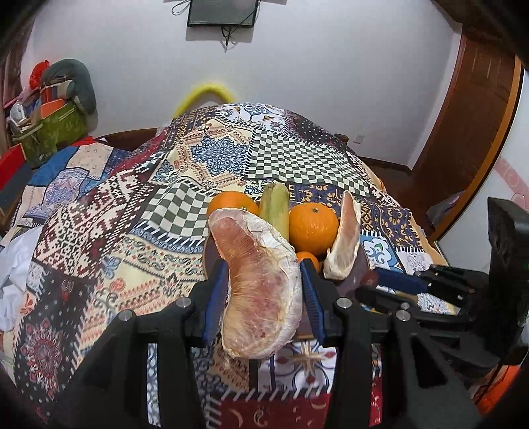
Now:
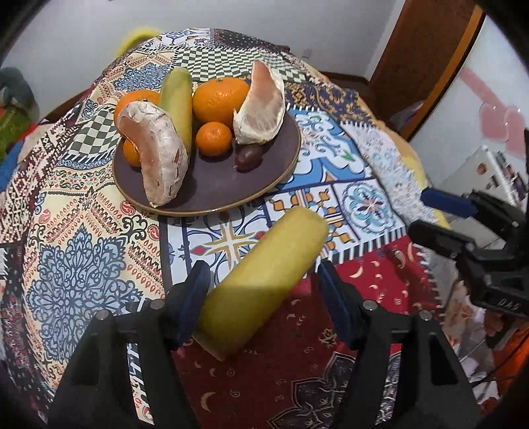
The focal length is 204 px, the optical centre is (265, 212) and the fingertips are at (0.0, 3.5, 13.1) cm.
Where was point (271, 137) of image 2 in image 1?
[348, 273]
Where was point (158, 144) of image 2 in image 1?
[290, 292]
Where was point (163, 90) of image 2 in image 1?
[267, 205]
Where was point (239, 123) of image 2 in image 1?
[330, 263]
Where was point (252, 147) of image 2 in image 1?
[333, 281]
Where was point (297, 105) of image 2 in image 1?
[364, 229]
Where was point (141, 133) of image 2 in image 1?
[258, 260]
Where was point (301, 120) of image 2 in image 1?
[368, 249]
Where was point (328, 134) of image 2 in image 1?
[387, 266]
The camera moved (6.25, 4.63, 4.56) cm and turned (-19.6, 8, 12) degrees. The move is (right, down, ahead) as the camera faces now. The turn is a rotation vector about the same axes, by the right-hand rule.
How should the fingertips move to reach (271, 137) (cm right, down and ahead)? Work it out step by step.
Match in image 1: (348, 273)
Lens distortion: too large to triangulate
Estimated depth: about 18.5 cm
Right of the camera: about 0.6 cm
Down from the camera: about -7.2 cm
From the fingertips = (right, down, depth) - fingertips = (0.6, -7.2, 18.5) - (0.0, 3.5, 13.1) = (0.6, -10.7, 5.4) cm
Would the fingertips close on that exact spot? no
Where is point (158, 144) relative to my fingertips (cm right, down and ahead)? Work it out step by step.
Match in image 1: (290, 292)
Lens distortion: too large to triangulate
Estimated depth: about 11.5 cm
Right of the camera: about -7.0 cm
Down from the camera: about -4.5 cm
From the fingertips = (right, down, depth) - fingertips = (-7.0, -4.5, 11.5) - (0.0, 3.5, 13.1) = (-7.0, -8.0, -1.6) cm
Would the fingertips close on that exact spot? no
